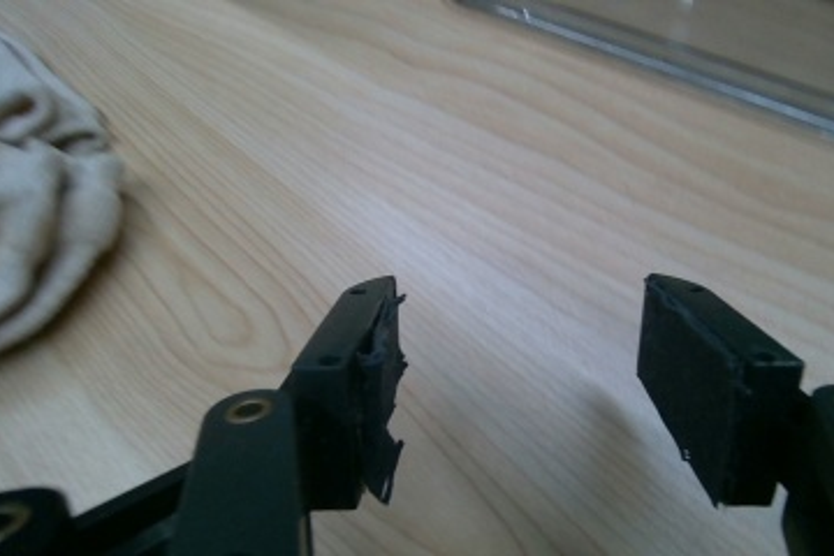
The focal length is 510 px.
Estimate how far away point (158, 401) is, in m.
0.12
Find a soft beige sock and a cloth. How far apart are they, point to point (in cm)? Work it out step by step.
Soft beige sock: at (89, 214), depth ≈ 14.5 cm
Cloth: at (52, 165), depth ≈ 14.4 cm
Gap across the image ≈ 1.7 cm
Depth gap = 14.5 - 14.4 = 0.1 cm
Distance = √(gap across the image² + depth gap²) = √(1.7² + 0.1²) = 1.7 cm
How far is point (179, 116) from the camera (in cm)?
18.1
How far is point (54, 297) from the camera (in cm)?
13.6
